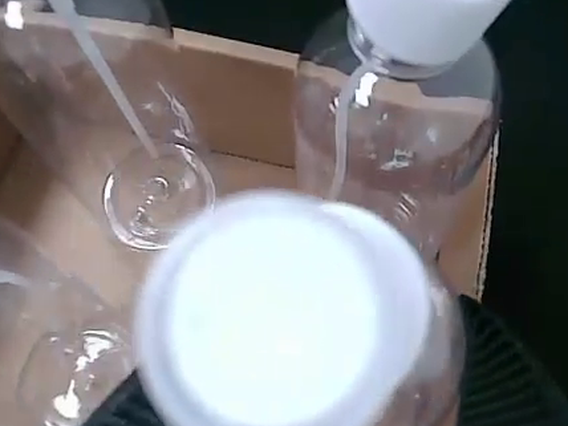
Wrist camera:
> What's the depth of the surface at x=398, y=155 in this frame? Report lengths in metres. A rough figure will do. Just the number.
0.11
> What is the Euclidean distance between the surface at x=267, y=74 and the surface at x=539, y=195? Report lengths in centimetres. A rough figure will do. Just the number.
10
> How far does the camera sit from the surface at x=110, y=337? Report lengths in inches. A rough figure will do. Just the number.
7
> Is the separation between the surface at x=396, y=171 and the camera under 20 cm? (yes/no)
Yes.
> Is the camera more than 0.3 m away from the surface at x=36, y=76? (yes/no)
No.
